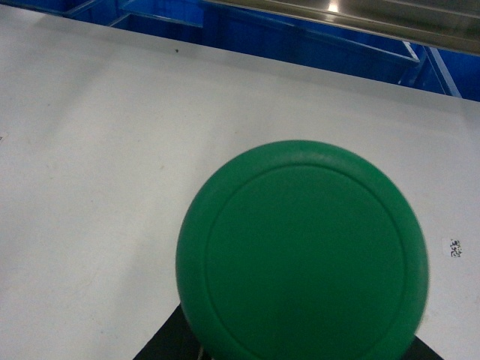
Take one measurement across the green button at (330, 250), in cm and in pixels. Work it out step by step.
Real size ≈ 5.8 cm
Edges: (176, 250), (426, 250)
Size in the image = 426 - 176 = 250 px
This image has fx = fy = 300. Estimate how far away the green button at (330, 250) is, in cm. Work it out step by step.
Distance = focal length * real size / size in the image = 300 * 5.8 / 250 = 7.0 cm
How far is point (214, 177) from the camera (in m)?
0.073
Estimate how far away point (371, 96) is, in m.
0.400
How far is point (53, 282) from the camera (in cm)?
23.2
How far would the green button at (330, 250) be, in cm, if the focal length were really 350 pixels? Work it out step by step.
Distance = focal length * real size / size in the image = 350 * 5.8 / 250 = 8.1 cm
